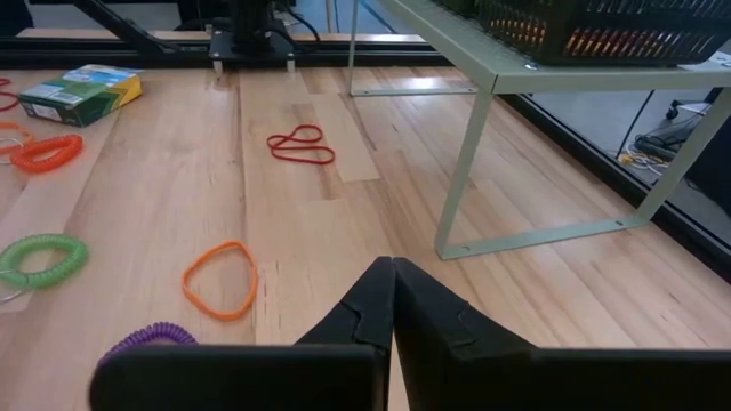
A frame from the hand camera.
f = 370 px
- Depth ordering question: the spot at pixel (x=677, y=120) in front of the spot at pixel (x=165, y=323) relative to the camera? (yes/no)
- No.
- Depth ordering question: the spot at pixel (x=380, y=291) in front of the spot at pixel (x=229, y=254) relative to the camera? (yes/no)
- Yes.
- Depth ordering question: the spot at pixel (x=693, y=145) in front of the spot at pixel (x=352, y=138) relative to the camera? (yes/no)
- Yes.
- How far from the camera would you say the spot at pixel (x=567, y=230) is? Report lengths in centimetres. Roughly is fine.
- I'd say 34 cm.
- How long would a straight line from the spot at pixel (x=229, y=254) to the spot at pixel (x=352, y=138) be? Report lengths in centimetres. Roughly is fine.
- I'd say 21 cm.
